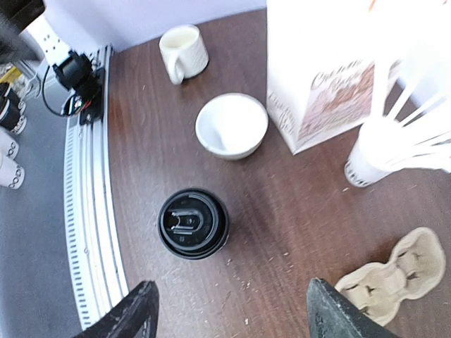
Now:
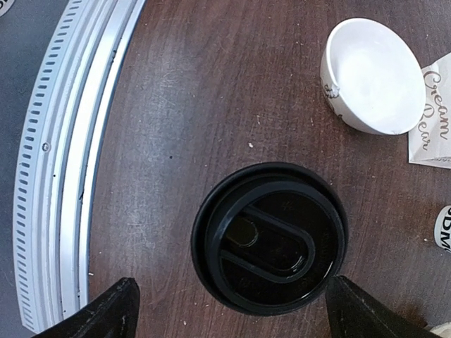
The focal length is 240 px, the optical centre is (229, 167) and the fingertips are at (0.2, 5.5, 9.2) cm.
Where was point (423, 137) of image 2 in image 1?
[290, 134]
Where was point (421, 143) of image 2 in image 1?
[292, 138]
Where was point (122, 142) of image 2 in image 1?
[128, 229]
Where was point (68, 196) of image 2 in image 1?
[109, 274]
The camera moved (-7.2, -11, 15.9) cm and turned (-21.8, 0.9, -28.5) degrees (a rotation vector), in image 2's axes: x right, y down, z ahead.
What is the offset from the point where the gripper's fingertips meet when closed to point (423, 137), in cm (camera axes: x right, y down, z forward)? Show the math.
In image 1: (290, 134)
Lens distortion: too large to triangulate
Depth by eye ~ 21.3 cm
Right of the camera ~ 22.6 cm
Down from the camera ~ -3.4 cm
From the fingertips = (right, down, depth) - fingertips = (22.6, -3.4, 21.3) - (0.2, 5.5, 9.2) = (22.4, -8.9, 12.1) cm
If I closed now, would that point be between the fingertips? no
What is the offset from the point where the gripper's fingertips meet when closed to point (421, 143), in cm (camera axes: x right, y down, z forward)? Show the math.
In image 1: (292, 138)
Lens distortion: too large to triangulate
Depth by eye ~ 21.7 cm
Right of the camera ~ 22.5 cm
Down from the camera ~ -2.8 cm
From the fingertips = (right, down, depth) - fingertips = (22.5, -2.8, 21.7) - (0.2, 5.5, 9.2) = (22.3, -8.3, 12.5) cm
If I closed now, would that point be between the fingertips? no
